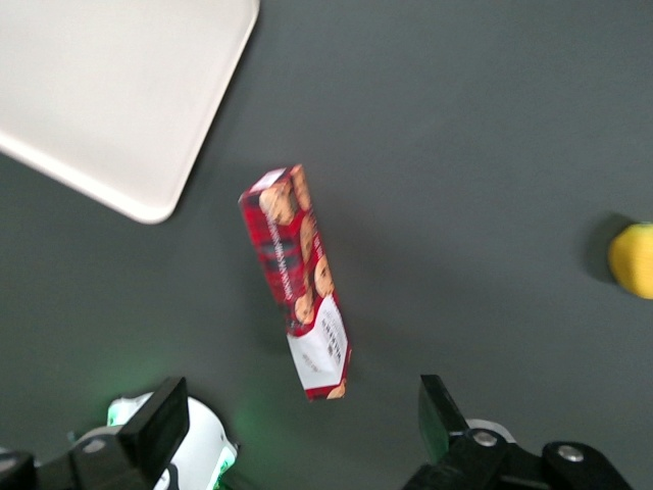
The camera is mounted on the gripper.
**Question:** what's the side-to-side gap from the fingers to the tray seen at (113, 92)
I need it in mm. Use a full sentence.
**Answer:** Lining my fingers up with the tray seen at (113, 92) takes a sideways move of 198 mm left.

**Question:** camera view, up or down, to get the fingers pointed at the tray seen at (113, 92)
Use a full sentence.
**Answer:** In this camera frame, the fingers aim at the tray seen at (113, 92) once they move up.

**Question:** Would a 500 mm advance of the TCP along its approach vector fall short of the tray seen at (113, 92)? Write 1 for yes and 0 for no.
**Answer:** 0

